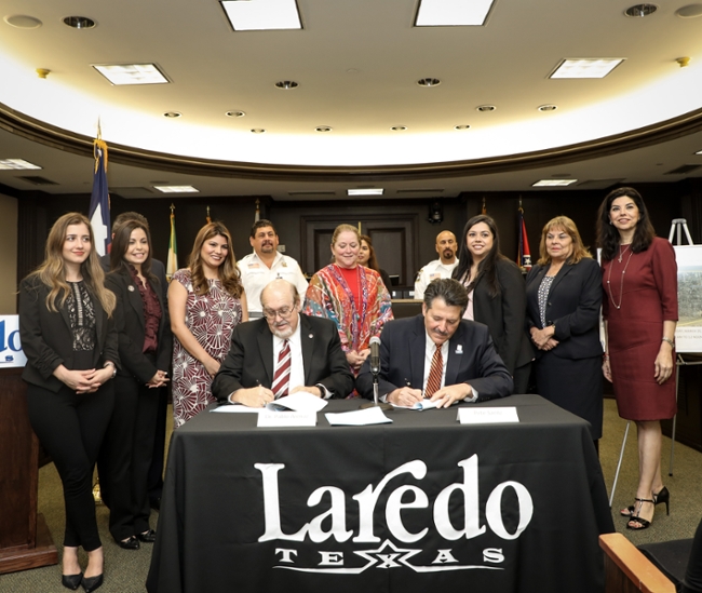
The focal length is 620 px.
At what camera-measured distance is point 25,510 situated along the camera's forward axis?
2844 millimetres

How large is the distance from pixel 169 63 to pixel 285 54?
1042 millimetres

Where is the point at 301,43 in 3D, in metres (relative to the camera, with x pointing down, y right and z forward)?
(-2.01, -0.39, 4.93)

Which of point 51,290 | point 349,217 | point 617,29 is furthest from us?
point 349,217

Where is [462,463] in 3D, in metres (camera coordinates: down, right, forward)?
(0.55, 0.37, 2.03)

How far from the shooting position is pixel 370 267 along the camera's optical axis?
5.48 metres

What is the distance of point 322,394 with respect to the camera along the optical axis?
2.69 metres

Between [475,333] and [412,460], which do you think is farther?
[475,333]

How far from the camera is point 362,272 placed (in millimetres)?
3416

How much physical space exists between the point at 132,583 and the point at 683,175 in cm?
897

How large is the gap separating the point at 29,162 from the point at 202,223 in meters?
3.17

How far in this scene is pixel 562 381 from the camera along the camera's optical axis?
3.28 m

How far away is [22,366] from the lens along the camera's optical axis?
2789 millimetres

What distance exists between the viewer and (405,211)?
1043 centimetres

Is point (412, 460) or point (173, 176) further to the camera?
point (173, 176)

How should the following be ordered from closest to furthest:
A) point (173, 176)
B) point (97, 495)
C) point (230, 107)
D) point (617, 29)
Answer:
point (97, 495)
point (617, 29)
point (230, 107)
point (173, 176)

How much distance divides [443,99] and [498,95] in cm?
57

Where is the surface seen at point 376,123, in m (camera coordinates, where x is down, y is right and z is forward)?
(-2.09, 0.31, 7.49)

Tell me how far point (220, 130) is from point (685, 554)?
7159 mm

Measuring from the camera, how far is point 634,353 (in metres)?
3.18

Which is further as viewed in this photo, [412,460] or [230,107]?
[230,107]

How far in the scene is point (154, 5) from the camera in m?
4.26

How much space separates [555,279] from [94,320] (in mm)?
2325
